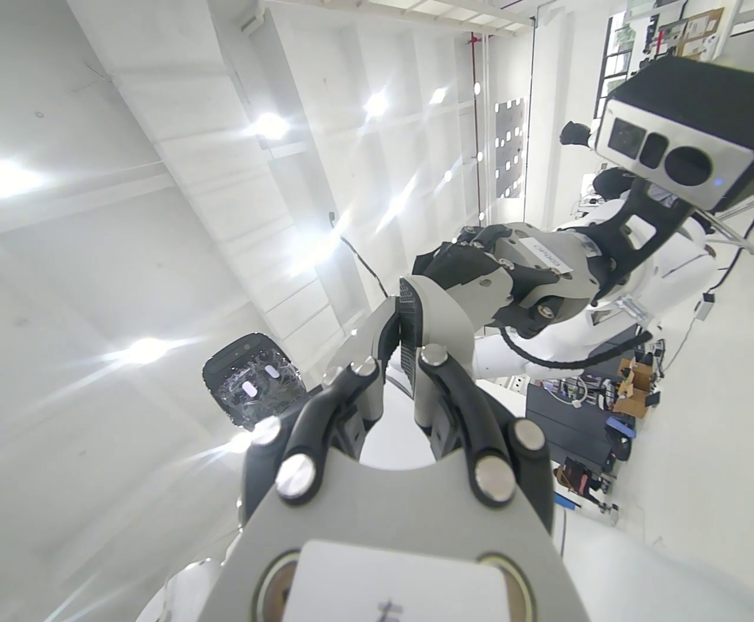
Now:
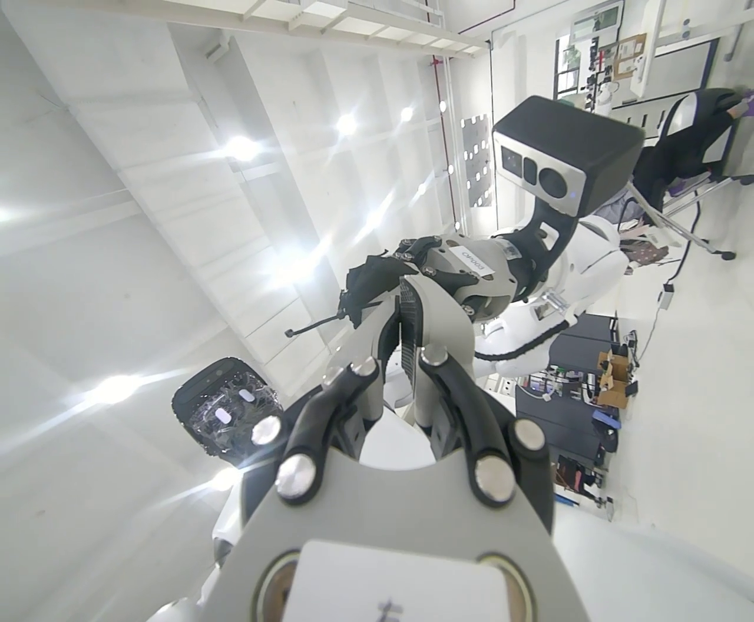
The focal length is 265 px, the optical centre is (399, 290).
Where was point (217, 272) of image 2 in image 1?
[242, 248]
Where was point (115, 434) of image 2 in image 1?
[145, 392]
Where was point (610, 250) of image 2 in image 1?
[699, 254]
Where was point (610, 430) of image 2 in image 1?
[624, 438]
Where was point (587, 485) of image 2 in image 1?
[592, 490]
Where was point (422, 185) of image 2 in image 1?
[448, 172]
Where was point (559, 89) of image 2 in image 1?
[607, 74]
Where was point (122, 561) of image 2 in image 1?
[146, 508]
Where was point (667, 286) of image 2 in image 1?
[707, 296]
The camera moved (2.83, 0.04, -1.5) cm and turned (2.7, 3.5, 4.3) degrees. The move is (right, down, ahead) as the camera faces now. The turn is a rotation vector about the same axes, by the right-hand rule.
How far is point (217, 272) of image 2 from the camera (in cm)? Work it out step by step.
In image 1: (242, 248)
Lens distortion: small
With the camera's turn undone = (242, 248) rotated by (-2.7, -3.5, -4.3) degrees = (218, 272)
Shift in x = 218 − 217 = 1 px, too small to triangulate
Estimated depth ≈ 392.1 cm
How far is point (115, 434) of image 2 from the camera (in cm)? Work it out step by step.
In image 1: (145, 392)
Lens distortion: small
With the camera's turn undone = (145, 392) rotated by (-2.7, -3.5, -4.3) degrees = (116, 435)
Shift in x = 116 − 115 = 1 px, too small to triangulate
Estimated depth ≈ 331.3 cm
